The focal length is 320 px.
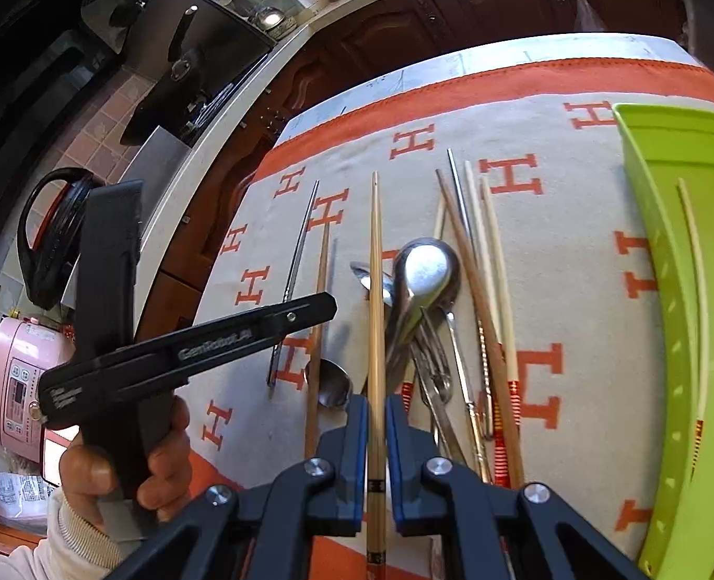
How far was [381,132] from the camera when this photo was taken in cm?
32.6

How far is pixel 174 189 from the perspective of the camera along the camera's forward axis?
0.433 meters

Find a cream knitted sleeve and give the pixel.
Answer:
(60, 551)

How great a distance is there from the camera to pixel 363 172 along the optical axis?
30.8cm

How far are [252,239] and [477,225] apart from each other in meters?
0.278

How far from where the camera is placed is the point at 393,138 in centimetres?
30.8

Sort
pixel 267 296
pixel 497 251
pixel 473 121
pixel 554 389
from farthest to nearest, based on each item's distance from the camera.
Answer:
pixel 267 296, pixel 473 121, pixel 497 251, pixel 554 389

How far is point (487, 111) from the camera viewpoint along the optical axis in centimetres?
25.0

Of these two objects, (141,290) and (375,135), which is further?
(141,290)

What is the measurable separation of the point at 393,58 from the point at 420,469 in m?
1.032

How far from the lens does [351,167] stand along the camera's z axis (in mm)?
325

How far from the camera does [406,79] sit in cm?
37.3

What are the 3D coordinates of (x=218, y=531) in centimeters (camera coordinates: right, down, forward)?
(-3.0, 4.9, 4.7)

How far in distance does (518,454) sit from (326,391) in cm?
12.9

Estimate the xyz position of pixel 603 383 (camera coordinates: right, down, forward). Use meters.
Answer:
(0.123, 0.044, 0.119)

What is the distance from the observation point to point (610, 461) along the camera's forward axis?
99mm

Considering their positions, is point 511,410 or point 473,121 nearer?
point 511,410

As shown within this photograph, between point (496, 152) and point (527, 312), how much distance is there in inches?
5.52
